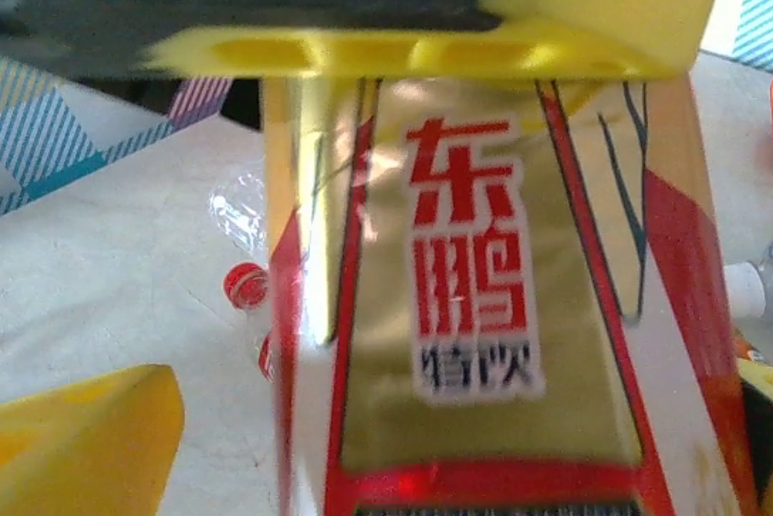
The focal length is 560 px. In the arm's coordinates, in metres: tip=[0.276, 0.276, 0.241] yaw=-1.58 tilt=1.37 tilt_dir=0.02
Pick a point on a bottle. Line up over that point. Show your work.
Bottle: pixel (505, 306)
Spot straight below the gripper: (435, 391)
Error right in the image: about 0.012 m
Error up in the image: about -0.007 m (as if seen from straight overhead; perspective puts the point's pixel above the landing spot)
Image right, in the arm's axes = (cos(yaw), sin(yaw)) = (cos(-1.58), sin(-1.58)) = (-0.009, -1.000)
Image up, in the arm's axes = (-sin(yaw), cos(yaw)) = (1.000, -0.009)
Move = error right * image right + error up * image up = 0.012 * (-0.009, -1.000) + (-0.007) * (1.000, -0.009) = (-0.007, -0.012) m
Target = tip + move = (0.276, 0.276) + (-0.007, -0.012) = (0.269, 0.264) m
Distance to move = sqrt((-0.007)^2 + (-0.012)^2) = 0.014 m
Lined up before moving (within 0.02 m)? 0.014 < 0.02, so yes
